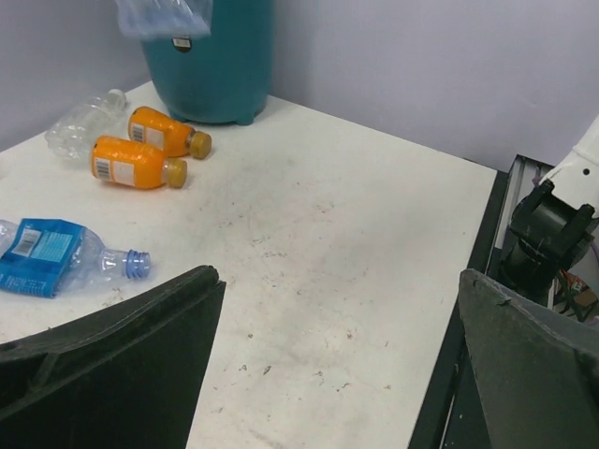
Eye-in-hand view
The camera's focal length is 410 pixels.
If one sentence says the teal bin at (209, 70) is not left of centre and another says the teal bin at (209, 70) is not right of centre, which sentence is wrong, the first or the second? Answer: The first
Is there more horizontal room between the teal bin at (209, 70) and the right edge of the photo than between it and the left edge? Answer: Yes
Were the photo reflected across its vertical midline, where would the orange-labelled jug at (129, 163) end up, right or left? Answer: Right
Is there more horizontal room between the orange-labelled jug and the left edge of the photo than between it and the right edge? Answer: No
